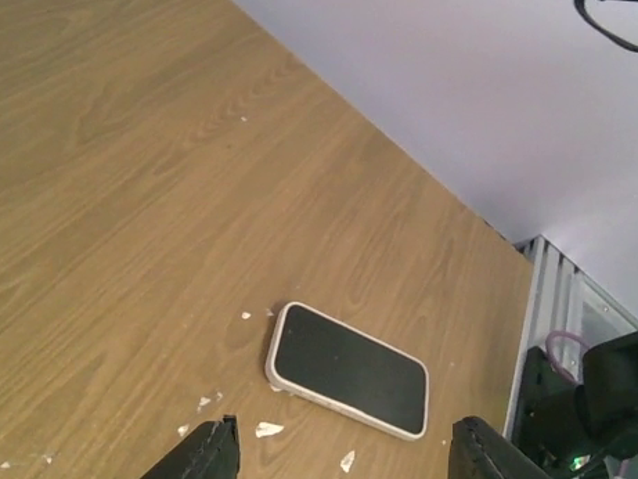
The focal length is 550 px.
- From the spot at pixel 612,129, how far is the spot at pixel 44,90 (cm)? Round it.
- 60cm
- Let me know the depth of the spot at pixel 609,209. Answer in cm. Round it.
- 70cm
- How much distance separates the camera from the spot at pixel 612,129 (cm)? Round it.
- 64cm
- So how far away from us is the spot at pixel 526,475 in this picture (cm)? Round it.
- 7cm
